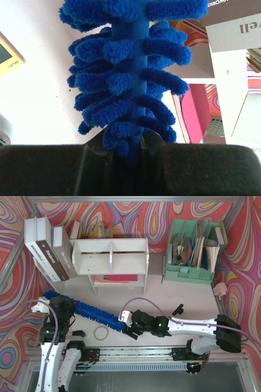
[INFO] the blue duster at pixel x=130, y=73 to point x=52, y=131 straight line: 29.1 centimetres.
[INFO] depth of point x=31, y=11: 27.5 centimetres.
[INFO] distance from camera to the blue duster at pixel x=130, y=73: 8.0 centimetres.
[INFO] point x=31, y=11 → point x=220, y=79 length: 33.5 centimetres.
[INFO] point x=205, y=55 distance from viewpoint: 32.6 centimetres.
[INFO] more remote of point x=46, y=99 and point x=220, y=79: Point x=46, y=99.
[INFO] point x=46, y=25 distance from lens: 29.3 centimetres.
